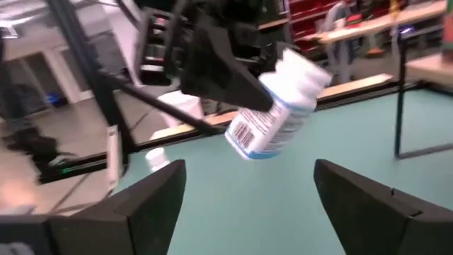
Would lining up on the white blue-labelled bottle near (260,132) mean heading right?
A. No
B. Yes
B. Yes
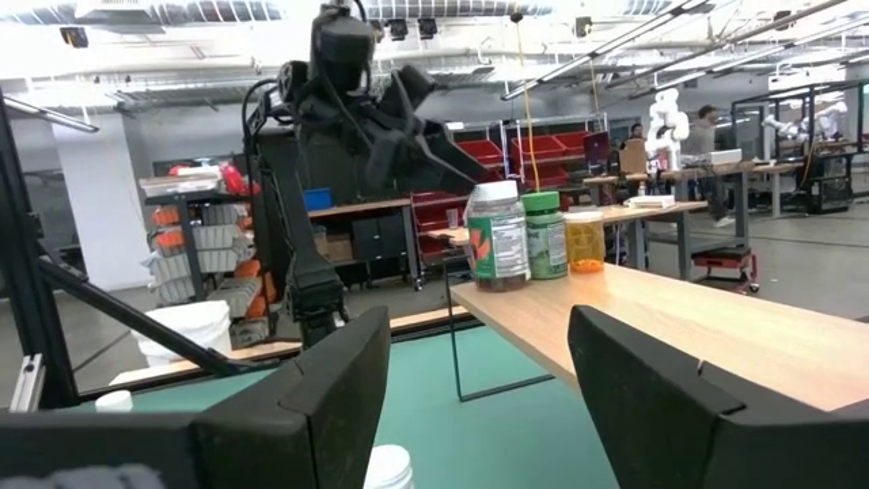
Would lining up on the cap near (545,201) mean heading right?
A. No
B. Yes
B. Yes
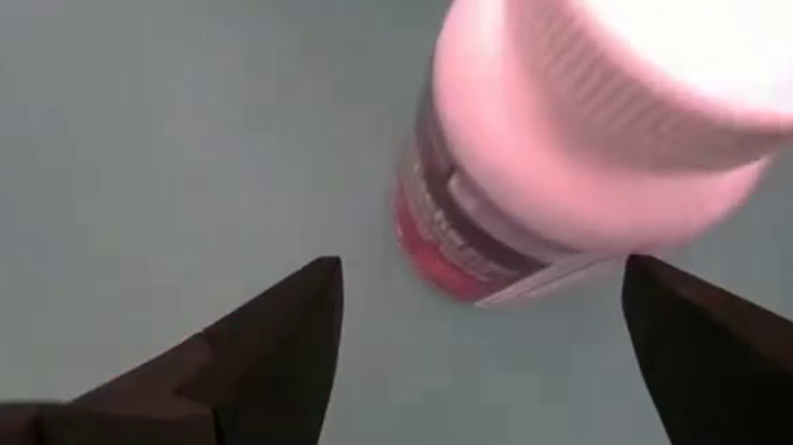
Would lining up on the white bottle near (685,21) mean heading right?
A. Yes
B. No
A. Yes
